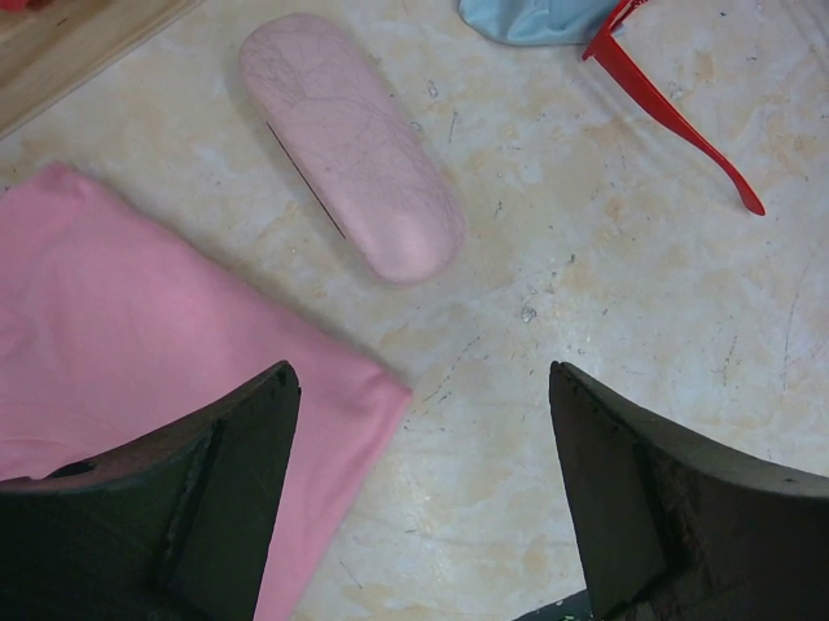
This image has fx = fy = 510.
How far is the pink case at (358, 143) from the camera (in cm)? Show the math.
Real span ≈ 6.0 cm
Edge pixels: (306, 178), (400, 115)
Apparent span = √((400 - 306)² + (178 - 115)²) = 113 px
Depth = focal length · real span / apparent span = 510 · 6.0 / 113 = 27.1 cm
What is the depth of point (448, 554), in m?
0.289
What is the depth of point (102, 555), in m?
0.061
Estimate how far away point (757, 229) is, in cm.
31.7
